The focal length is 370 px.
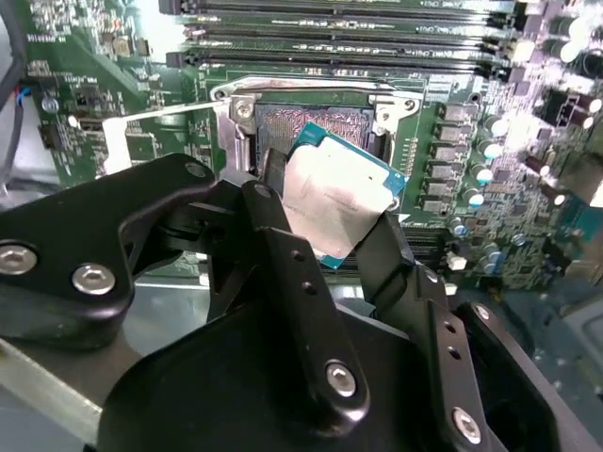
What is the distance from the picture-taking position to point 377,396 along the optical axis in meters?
0.072

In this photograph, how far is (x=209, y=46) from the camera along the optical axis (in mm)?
171

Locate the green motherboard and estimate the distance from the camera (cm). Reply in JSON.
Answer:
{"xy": [415, 151], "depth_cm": 19.9}

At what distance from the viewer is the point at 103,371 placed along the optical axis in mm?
62

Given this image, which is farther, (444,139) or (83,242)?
(444,139)

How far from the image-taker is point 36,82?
180 millimetres

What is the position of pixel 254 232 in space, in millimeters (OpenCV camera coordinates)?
(-12, 2, 96)

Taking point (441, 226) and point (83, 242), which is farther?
point (441, 226)

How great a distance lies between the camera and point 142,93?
0.612 feet

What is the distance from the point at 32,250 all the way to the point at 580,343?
22.8 centimetres

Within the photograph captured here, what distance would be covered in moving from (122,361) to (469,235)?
0.212 m

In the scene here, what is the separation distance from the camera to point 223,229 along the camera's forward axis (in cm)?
10.9

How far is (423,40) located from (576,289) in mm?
172

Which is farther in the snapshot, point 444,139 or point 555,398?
point 444,139

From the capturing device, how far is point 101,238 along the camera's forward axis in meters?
0.072

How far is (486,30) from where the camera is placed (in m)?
0.165

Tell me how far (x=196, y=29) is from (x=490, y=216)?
0.187 meters

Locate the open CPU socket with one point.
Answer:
(301,127)

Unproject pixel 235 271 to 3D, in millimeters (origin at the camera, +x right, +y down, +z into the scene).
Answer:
(-18, 13, 101)
